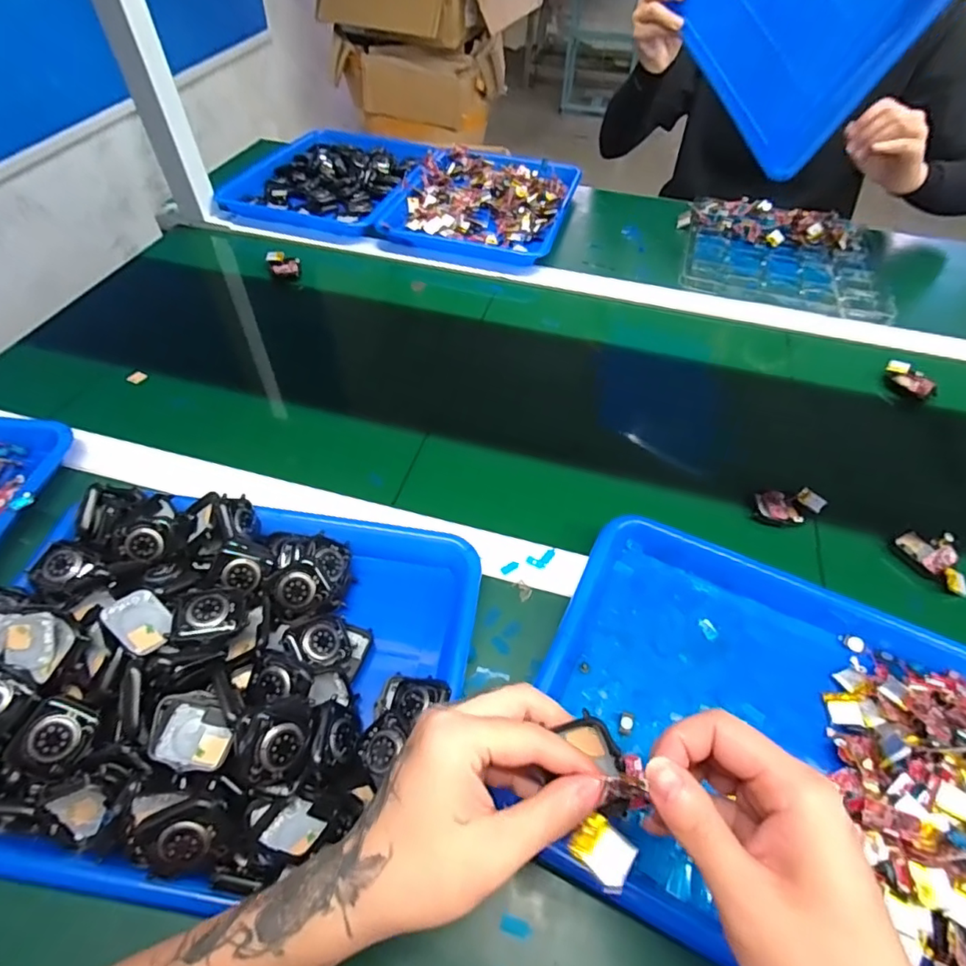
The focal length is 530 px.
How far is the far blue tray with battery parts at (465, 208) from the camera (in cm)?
82.9
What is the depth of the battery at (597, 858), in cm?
21.8
